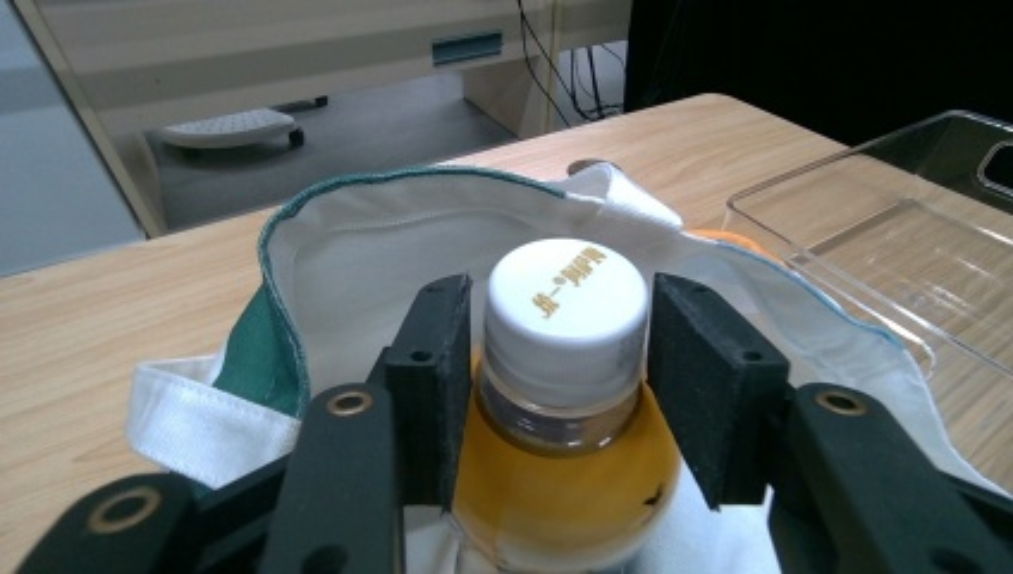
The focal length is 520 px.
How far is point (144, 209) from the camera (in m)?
1.230
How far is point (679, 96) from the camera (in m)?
1.431
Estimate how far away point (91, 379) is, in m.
0.284
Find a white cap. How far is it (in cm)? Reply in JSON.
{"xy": [567, 290], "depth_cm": 9.1}
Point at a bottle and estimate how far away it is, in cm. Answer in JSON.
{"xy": [567, 467], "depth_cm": 9.1}
